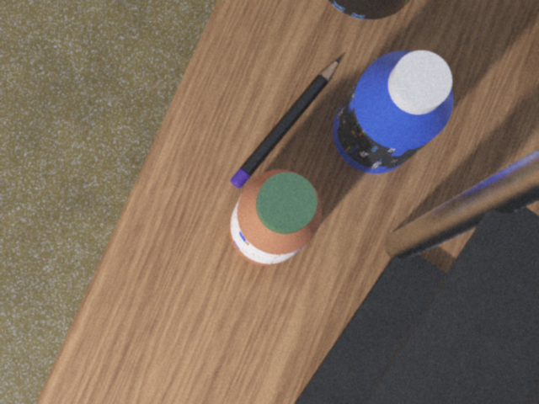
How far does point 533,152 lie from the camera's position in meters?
0.405

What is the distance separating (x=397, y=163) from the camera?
0.637 metres

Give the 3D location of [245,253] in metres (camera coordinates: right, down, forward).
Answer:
(-0.014, 0.030, 0.628)

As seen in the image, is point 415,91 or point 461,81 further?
point 461,81

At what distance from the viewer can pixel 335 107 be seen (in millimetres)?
669

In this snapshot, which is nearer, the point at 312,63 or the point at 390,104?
the point at 390,104

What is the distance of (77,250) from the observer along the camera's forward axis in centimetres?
145.1

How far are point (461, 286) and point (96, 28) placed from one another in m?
1.129

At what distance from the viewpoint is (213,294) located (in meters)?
0.644

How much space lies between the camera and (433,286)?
2.118 ft

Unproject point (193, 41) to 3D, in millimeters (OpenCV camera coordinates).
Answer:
(-105, -222, 1510)

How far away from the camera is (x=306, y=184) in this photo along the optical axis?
0.550 m

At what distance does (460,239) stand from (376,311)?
0.072 meters

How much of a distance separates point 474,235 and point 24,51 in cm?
112.8

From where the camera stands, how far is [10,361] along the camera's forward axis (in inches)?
55.93

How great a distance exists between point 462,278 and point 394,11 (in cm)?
26.3
